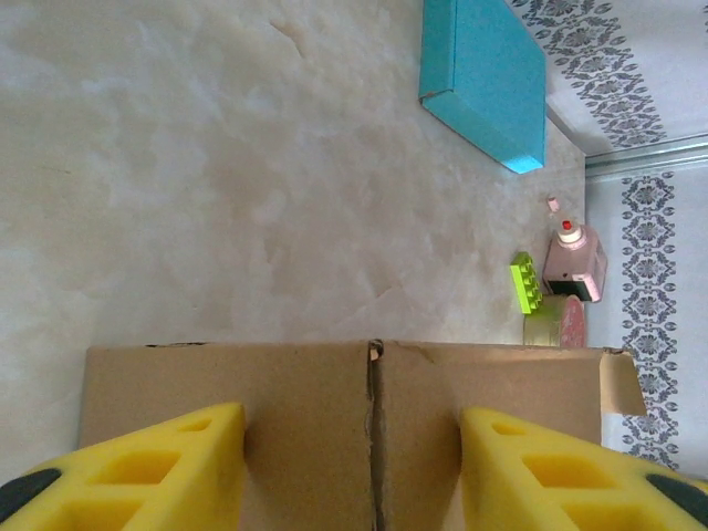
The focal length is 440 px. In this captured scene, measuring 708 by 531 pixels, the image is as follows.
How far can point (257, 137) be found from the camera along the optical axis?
23.9 centimetres

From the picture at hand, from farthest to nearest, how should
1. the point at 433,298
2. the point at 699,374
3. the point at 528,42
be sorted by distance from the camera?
the point at 699,374
the point at 528,42
the point at 433,298

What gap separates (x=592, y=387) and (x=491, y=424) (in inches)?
4.28

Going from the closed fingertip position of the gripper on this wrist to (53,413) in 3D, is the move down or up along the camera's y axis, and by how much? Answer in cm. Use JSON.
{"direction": "down", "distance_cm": 2.2}

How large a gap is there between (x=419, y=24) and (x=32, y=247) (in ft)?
1.078

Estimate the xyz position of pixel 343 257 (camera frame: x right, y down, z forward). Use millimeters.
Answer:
(-2, -8, 285)

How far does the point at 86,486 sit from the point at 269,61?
0.780ft

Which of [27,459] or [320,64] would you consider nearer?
[27,459]

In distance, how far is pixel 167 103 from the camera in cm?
20.3

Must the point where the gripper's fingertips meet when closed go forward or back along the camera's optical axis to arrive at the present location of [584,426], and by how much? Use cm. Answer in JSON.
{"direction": "forward", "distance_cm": 6.3}

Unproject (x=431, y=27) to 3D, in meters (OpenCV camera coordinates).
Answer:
(0.070, -0.199, 0.354)

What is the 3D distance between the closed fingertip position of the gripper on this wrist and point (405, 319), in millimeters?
242

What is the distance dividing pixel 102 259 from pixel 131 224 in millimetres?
20

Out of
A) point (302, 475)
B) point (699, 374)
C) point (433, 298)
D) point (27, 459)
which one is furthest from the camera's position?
point (699, 374)

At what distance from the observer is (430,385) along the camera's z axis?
3.41 inches

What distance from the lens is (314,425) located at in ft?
0.265

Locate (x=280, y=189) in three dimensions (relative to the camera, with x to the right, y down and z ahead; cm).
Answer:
(-3.8, -4.5, 25.0)

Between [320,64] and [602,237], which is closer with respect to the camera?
[320,64]

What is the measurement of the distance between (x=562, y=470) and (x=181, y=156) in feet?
0.650

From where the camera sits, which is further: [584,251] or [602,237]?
[602,237]

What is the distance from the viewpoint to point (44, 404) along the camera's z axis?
0.165m

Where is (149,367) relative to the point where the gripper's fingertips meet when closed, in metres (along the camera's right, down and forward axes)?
(-0.061, -0.004, 0.038)

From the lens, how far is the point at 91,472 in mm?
64

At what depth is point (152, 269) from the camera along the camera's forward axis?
0.196 metres

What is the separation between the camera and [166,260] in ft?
0.658

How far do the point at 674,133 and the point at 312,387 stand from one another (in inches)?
30.59

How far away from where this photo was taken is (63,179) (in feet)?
0.562
